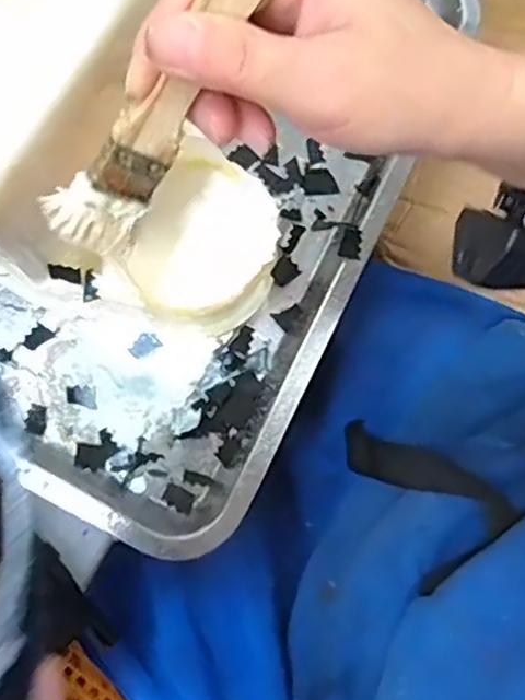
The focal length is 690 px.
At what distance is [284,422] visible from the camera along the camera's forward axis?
1.233 ft

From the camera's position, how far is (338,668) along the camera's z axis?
37.8cm

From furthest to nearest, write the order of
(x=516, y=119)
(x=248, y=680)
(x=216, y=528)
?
(x=248, y=680), (x=216, y=528), (x=516, y=119)

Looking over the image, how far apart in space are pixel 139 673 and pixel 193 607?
5.7cm

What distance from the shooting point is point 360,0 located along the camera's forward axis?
0.633 feet

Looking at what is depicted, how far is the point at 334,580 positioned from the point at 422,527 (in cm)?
6.2

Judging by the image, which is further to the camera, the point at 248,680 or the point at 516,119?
the point at 248,680

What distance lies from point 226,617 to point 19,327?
0.221m

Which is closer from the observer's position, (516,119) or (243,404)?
(516,119)

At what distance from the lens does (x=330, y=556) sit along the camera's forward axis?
16.34 inches

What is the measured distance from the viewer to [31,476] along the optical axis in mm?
367

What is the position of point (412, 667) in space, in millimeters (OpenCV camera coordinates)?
(58, 123, 286)

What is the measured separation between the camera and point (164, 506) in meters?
0.386

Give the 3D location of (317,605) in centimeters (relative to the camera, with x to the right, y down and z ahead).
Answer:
(3.0, 14.3, 40.7)

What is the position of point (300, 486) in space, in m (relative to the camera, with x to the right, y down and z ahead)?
(0.024, 0.090, 0.477)

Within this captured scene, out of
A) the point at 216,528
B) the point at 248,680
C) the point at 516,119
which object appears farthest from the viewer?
the point at 248,680

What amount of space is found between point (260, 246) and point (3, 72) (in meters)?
0.148

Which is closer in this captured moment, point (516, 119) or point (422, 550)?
point (516, 119)

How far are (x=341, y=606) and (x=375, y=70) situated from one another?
29.6cm

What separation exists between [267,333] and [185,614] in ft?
0.645

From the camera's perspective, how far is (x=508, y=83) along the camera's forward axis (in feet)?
0.712

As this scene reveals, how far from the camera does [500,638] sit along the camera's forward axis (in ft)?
0.828

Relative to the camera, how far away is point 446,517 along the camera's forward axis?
0.371 metres
